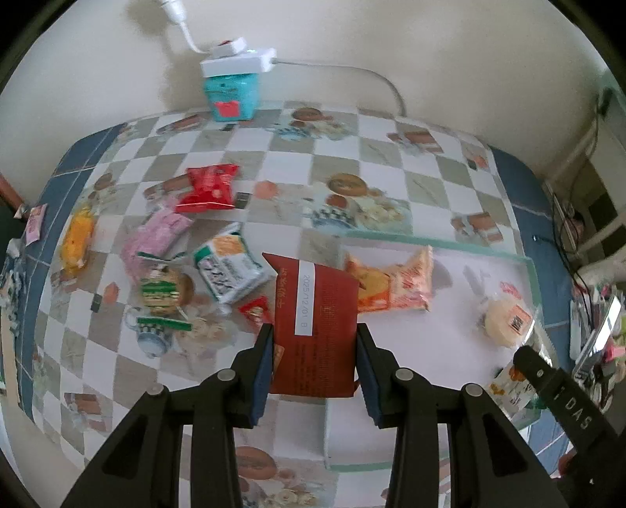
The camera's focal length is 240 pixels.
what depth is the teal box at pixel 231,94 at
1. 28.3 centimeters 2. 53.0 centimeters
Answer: 1
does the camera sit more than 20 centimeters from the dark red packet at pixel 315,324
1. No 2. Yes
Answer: 1
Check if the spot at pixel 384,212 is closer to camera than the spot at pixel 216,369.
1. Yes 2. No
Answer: 2
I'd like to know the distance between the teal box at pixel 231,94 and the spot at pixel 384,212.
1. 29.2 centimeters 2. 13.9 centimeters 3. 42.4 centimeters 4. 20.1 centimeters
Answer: 1
